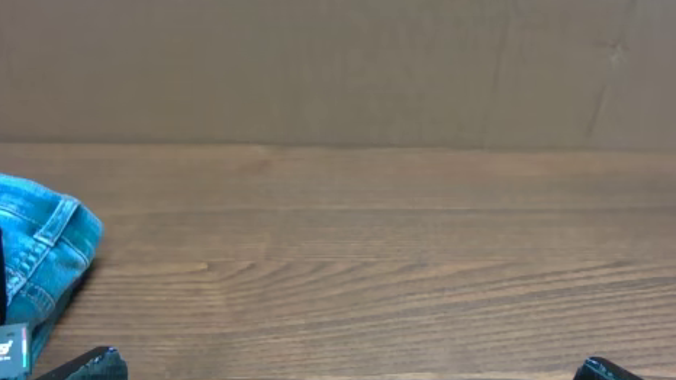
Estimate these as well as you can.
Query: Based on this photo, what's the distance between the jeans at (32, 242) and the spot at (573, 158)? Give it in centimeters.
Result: I get 58.9 cm.
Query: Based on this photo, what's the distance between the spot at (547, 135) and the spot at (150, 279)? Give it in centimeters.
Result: I get 51.8 cm.
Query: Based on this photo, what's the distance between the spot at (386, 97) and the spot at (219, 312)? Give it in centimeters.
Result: I get 35.6 cm.
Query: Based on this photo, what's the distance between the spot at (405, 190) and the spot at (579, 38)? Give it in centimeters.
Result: I get 28.8 cm.
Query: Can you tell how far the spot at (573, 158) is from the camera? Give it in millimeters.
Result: Around 603 mm.
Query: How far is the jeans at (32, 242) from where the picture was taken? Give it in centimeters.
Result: Around 31.4 cm.
